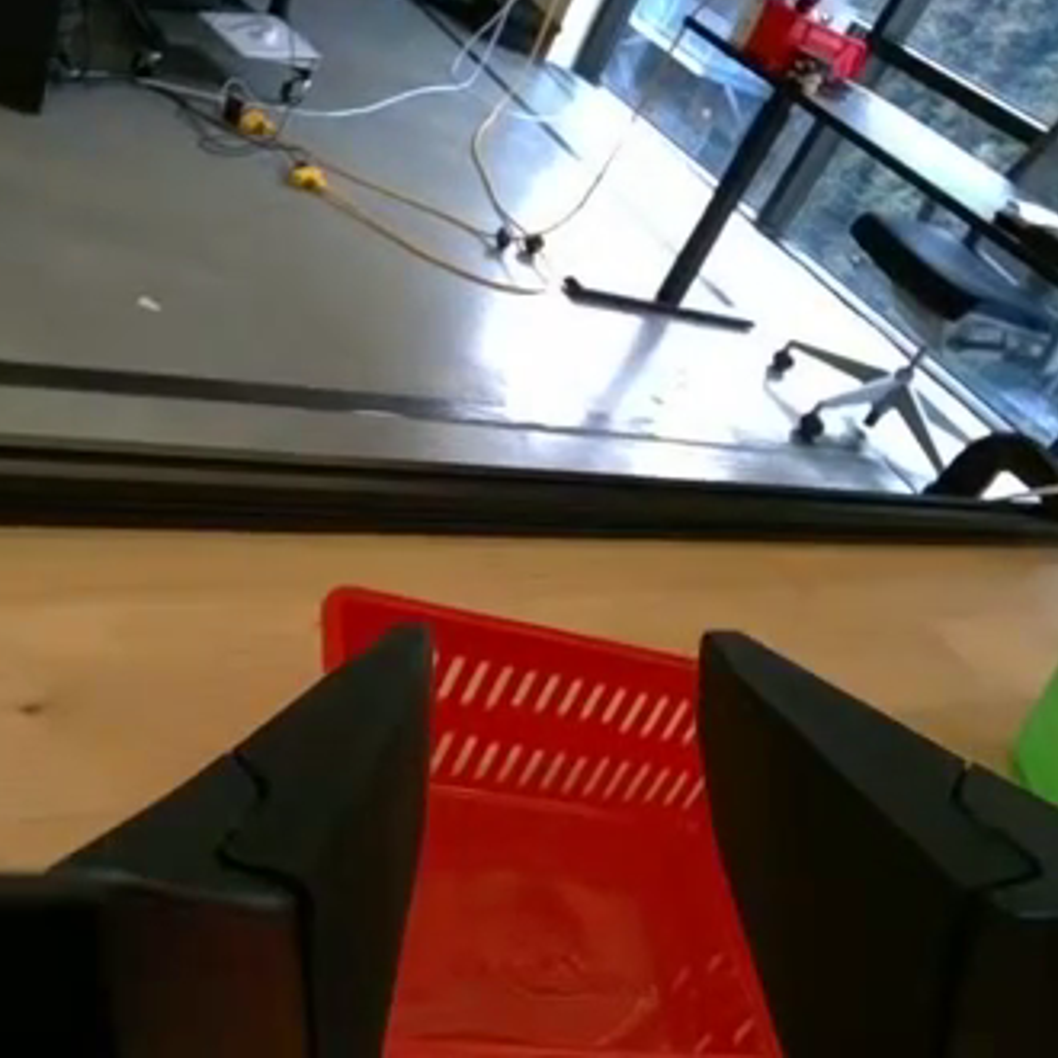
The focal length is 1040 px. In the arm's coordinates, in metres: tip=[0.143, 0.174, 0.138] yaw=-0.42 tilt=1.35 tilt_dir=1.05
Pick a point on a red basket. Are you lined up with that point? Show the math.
Red basket: at (572, 928)
Where the gripper would land if lowered vertically: below the picture
Error right in the picture ≈ 0.089 m
Error up in the picture ≈ 0.085 m
Picture right, in the arm's axes = (cos(yaw), sin(yaw)) = (cos(-0.42), sin(-0.42)) = (0.913, -0.408)
Picture up, in the arm's axes = (-sin(yaw), cos(yaw)) = (0.408, 0.913)
Move = error right · picture right + error up · picture up = 0.089 · (0.913, -0.408) + 0.085 · (0.408, 0.913) = (0.116, 0.041) m
New position = tip + move = (0.143, 0.174) + (0.116, 0.041) = (0.259, 0.215) m
Length of the move = √(0.116² + 0.041²) = 0.123 m
Lined up (within 0.02 m)? 0.123 ≥ 0.02, so no
